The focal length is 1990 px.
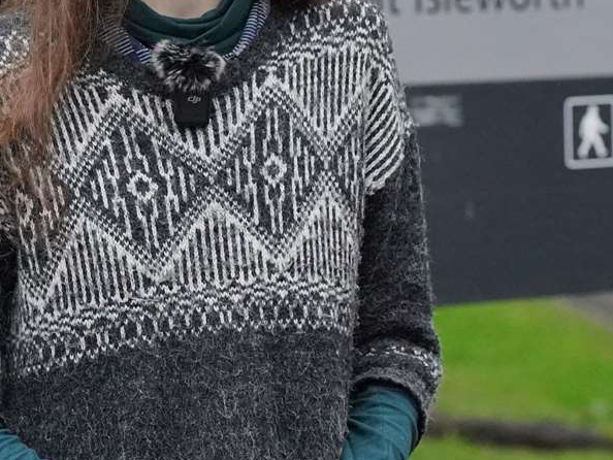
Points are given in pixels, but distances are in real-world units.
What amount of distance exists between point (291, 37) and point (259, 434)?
41cm

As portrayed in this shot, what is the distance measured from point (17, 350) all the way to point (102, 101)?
259 mm

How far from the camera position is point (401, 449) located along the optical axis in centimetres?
207

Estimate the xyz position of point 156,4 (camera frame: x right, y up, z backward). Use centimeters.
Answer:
(-15, 23, -204)

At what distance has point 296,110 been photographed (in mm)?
2014

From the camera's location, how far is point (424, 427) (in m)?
2.17

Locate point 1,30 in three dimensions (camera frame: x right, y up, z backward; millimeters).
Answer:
(-307, 202, -2017)

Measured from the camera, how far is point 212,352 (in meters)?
1.95

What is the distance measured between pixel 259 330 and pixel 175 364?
0.29 feet

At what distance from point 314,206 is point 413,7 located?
1483 millimetres

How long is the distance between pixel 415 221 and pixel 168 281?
33 centimetres

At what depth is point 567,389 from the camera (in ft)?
24.8

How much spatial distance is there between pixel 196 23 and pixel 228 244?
236 millimetres

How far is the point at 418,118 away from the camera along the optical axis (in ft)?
11.2

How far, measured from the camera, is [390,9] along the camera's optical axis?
11.2ft

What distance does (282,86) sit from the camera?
6.60 feet

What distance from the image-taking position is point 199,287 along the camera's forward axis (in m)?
1.95

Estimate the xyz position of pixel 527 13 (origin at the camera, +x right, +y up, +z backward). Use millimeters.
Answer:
(392, 383, -3495)
